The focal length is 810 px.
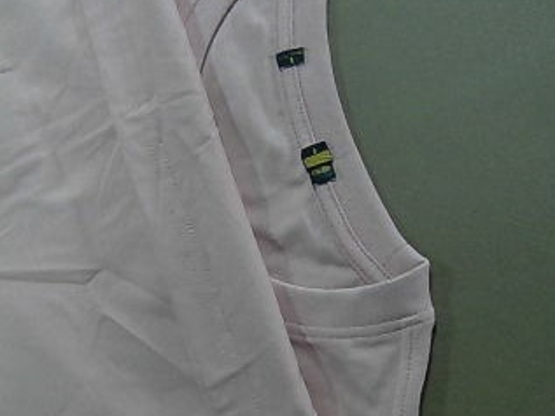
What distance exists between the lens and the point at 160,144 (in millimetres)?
372

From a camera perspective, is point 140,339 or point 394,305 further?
point 140,339

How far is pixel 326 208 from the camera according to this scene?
1.115 ft

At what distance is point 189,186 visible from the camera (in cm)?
36.1

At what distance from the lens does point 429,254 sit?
1.058ft

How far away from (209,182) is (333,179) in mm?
56

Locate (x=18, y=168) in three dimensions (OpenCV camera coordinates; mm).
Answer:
(-125, -19, 403)

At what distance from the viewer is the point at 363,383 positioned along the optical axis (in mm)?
321

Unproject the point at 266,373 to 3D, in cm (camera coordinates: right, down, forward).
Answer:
(-0.4, 7.0, 33.7)

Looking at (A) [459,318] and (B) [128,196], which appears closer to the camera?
(A) [459,318]

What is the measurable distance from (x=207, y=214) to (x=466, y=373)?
130 millimetres

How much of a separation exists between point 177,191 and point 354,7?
111 millimetres

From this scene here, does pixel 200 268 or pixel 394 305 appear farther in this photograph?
pixel 200 268

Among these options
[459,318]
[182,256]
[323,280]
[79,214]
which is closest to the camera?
[459,318]

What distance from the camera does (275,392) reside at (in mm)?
334

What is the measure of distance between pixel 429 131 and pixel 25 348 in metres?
0.211

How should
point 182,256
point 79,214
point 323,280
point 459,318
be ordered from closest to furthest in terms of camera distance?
point 459,318, point 323,280, point 182,256, point 79,214

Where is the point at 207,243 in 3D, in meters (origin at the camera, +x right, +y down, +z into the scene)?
(-0.030, 0.016, 0.354)

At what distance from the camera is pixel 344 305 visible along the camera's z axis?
0.330m

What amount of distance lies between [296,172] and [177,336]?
8.9 centimetres

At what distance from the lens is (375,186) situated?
336 millimetres

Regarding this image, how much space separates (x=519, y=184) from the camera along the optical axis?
314 millimetres

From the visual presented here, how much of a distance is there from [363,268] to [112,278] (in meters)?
0.118
